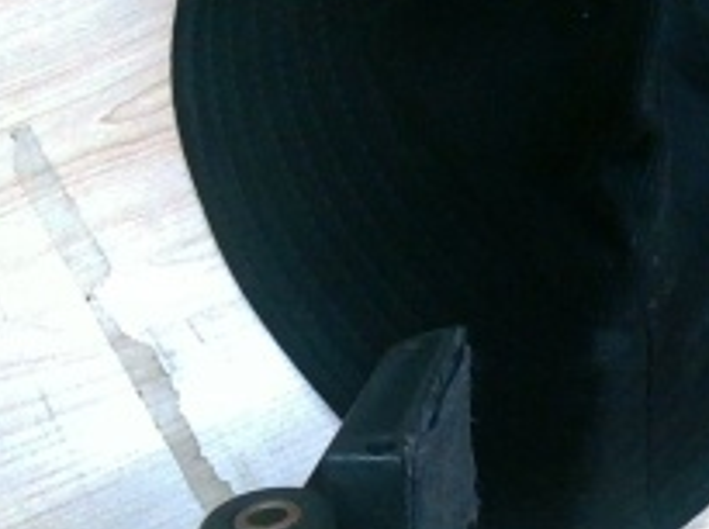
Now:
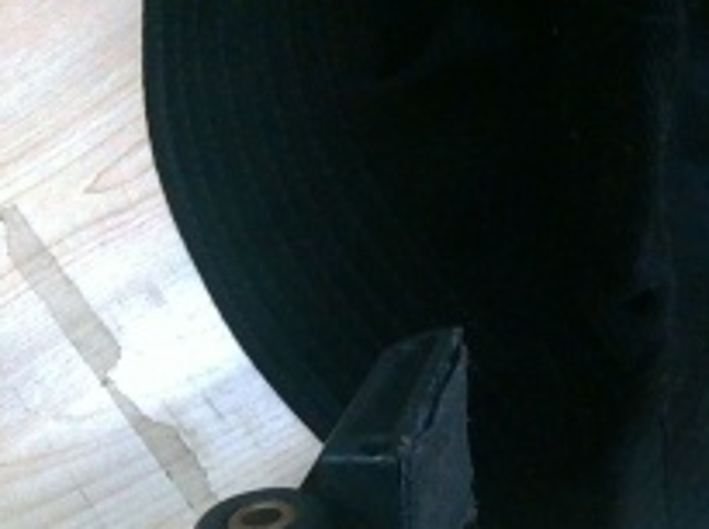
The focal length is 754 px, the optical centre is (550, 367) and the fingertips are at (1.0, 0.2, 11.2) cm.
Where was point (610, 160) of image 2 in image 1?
[616, 69]
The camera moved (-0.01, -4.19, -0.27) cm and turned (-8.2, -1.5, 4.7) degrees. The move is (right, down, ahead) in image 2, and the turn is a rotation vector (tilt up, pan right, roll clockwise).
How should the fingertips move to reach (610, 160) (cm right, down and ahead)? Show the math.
Match in image 1: (616, 69)
Lens distortion: small
Corrected for the turn = (616, 69) rotated by (8.2, 1.5, -4.7) degrees = (610, -71)
Shift in y = -71 - 160 = -231 px
Pixels from centre = -71 - 367 = -438 px
Depth = (focal length * move down - pixels from centre * move ahead) / shift = (754 * (-4.19) - (-438) * (-0.27)) / (-231) = (-3159.26 - 118.26) / (-231) = -3277.52 / (-231) = 14.2 cm
Right of the camera = (x - centre x) * depth / focal length = (610 - 550) * 14.2 / 754 = 1.1 cm
Down from the camera = (y - centre y) * depth / focal length = (160 - 367) * 14.2 / 754 = -3.9 cm
From the fingertips = (right, down, depth) - fingertips = (1.1, -3.9, 14.2) - (1.0, 0.2, 11.2) = (0.1, -4.1, 3.0) cm
Between the fingers? no
